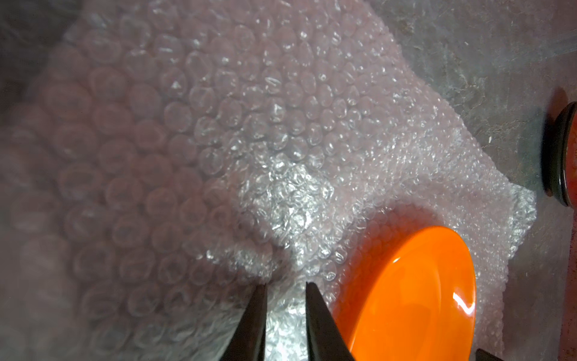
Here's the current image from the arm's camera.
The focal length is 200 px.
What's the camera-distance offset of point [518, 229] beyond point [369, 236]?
Something like 13.6 cm.
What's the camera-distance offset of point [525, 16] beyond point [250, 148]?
Something like 14.9 cm.
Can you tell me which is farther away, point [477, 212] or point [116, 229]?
Point [477, 212] is more distant.
